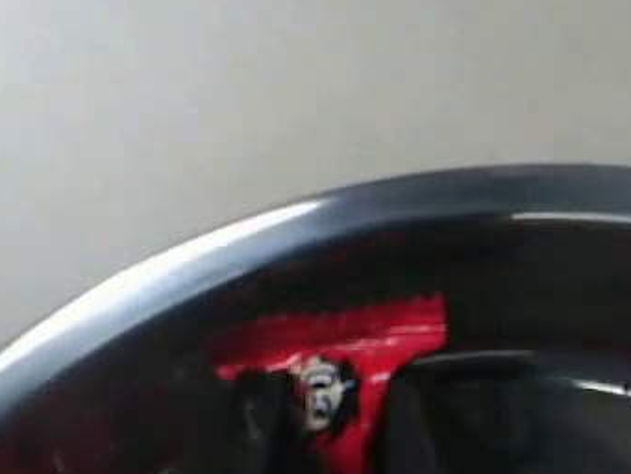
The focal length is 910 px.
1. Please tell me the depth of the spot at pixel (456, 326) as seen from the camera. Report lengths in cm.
Roughly 13.6 cm from the viewpoint.
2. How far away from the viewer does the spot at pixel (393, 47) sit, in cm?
Somewhere near 16.3 cm.
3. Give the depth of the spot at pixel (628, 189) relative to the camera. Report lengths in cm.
I'd estimate 11.5 cm.
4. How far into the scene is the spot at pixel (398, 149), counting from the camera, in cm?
The camera is 15.9 cm from the spot at pixel (398, 149).
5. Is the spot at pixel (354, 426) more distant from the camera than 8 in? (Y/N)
N.
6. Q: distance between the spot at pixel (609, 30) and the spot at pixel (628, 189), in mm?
Looks like 54 mm.
